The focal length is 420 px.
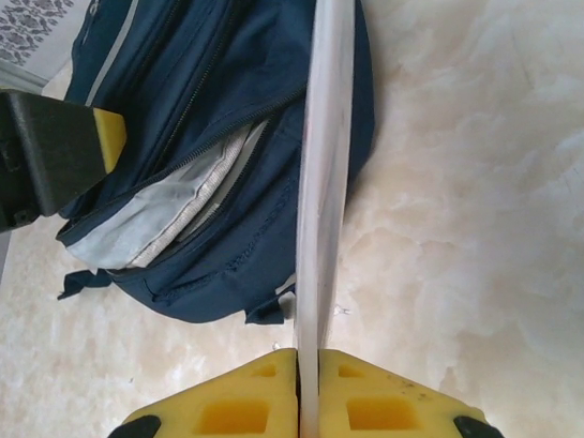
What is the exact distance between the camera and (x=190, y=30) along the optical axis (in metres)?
0.23

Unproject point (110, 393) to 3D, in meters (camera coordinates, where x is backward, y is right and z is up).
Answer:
(-0.397, -0.168, -0.162)

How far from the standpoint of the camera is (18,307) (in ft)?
2.03

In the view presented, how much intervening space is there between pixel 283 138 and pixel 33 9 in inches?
26.83

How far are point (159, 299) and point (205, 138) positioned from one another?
11.8cm

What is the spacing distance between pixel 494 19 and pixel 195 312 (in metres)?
0.25

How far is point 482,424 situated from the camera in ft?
0.20

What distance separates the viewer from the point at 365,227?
25.3 cm

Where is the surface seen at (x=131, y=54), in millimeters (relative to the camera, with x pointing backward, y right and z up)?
(-236, -90, 92)

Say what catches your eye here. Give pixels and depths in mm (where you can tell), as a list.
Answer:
- white packet [324,197]
- table [500,219]: 201 mm
- backpack [199,69]: 223 mm

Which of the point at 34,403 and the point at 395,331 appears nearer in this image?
the point at 395,331

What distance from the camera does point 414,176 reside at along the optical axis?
0.24 meters

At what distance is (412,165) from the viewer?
241 millimetres

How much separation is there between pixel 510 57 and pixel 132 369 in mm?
378

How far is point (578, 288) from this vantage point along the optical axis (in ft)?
0.57

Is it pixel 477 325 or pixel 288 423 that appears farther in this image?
pixel 477 325

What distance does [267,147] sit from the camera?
0.24m

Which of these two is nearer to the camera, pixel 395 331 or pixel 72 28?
pixel 395 331
